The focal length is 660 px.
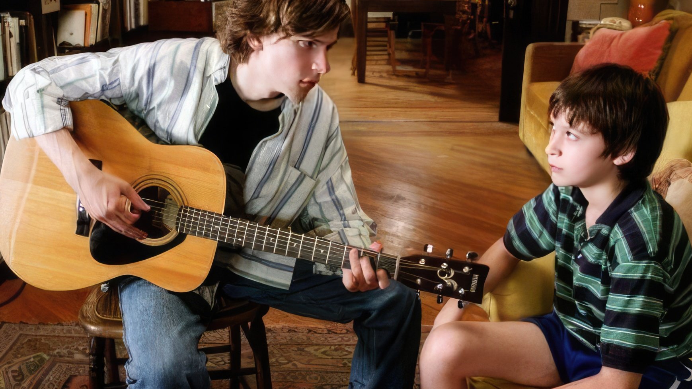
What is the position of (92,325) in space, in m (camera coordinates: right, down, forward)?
(-0.53, 0.27, 1.37)

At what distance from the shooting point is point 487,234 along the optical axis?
10.0ft

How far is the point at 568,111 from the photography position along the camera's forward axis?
1.23 m

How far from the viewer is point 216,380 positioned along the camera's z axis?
76.2 inches

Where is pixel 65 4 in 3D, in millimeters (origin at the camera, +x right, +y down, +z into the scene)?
(-1393, -942, 3283)

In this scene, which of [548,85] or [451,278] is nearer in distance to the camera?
[451,278]

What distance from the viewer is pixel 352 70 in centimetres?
588

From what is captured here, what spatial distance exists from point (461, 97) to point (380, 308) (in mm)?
3796

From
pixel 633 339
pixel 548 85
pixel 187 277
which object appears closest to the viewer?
pixel 633 339

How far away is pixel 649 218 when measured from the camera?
121cm

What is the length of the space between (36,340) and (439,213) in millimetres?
1909

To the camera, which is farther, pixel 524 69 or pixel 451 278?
pixel 524 69

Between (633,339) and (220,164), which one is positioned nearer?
(633,339)

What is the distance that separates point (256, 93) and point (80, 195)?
1.40ft

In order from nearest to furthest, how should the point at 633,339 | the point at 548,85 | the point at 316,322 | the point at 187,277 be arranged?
the point at 633,339 → the point at 187,277 → the point at 316,322 → the point at 548,85

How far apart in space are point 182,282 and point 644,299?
0.89m

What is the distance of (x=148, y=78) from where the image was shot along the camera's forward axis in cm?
144

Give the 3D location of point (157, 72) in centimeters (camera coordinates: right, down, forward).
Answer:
(-41, -27, 144)

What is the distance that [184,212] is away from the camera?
4.52 feet

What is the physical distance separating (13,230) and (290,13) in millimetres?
739

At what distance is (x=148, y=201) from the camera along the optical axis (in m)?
1.41

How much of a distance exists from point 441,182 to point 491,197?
33 centimetres

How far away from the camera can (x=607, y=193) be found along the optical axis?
1.27 metres
